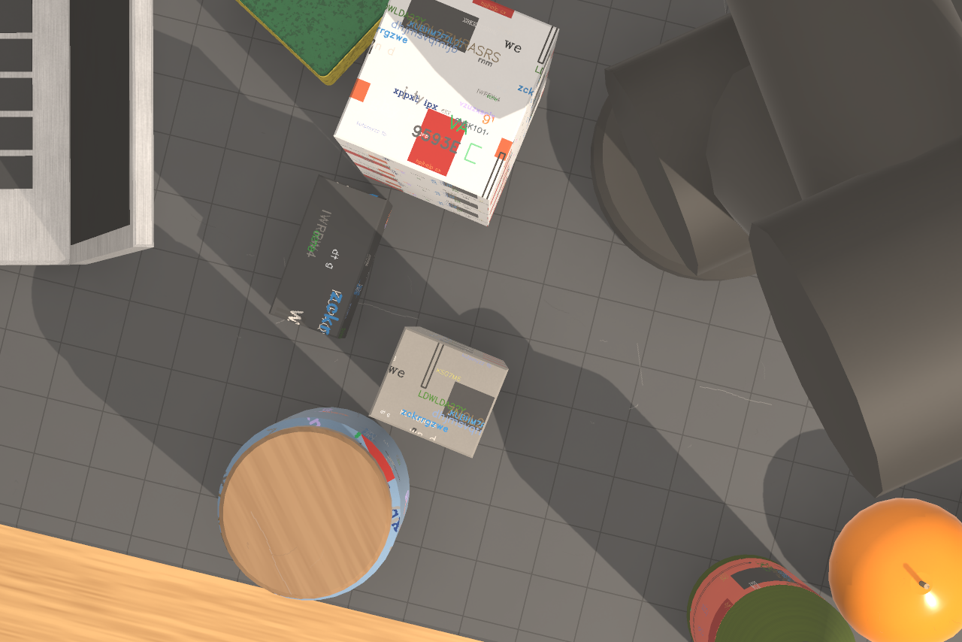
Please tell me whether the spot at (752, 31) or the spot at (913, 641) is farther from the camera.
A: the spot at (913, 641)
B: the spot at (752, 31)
A: the spot at (913, 641)
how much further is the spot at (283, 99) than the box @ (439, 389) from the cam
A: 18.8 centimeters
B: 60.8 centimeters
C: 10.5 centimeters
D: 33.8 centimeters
A: 18.8 centimeters
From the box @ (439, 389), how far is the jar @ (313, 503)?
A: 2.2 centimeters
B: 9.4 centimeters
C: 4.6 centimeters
B: 9.4 centimeters
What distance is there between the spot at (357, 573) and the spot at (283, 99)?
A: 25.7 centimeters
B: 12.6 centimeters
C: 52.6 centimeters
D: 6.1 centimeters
A: 25.7 centimeters
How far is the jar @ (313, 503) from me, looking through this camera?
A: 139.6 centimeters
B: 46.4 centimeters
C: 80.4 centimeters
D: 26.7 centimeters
C: 80.4 centimeters
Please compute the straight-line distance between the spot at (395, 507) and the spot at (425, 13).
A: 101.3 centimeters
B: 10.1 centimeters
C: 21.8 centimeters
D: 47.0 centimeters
C: 21.8 centimeters
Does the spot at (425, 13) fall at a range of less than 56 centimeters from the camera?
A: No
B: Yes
A: No
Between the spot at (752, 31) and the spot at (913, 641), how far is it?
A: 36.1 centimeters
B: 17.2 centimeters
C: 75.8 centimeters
A: 36.1 centimeters
